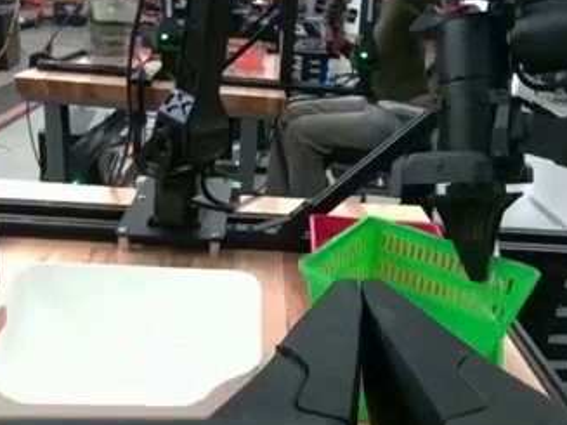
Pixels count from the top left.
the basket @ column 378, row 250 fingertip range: 0.441 m.
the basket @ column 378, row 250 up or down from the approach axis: Down.
